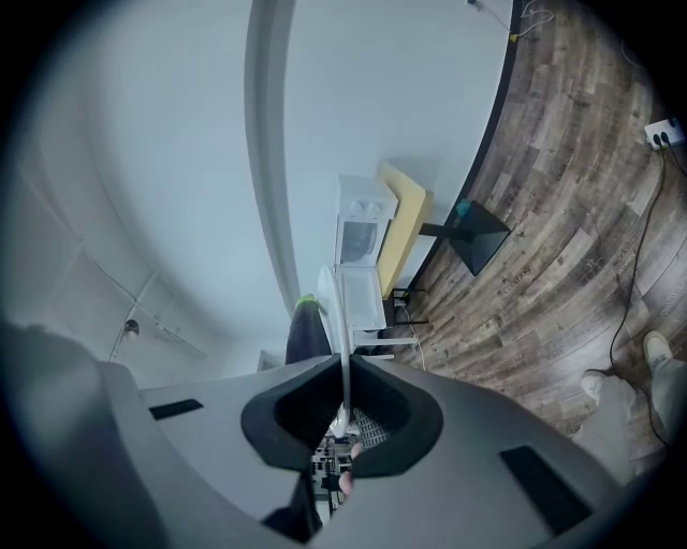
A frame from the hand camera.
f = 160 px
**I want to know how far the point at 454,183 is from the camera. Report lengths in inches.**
It's roughly 39.1 in from the lens.

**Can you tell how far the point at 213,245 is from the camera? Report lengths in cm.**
Around 108.9 cm.

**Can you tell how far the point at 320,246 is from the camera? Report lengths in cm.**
The point at 320,246 sits about 136.8 cm away.

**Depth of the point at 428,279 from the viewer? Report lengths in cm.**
155.9 cm or so.

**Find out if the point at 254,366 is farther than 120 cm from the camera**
yes

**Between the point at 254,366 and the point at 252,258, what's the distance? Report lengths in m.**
It's about 2.019 m.

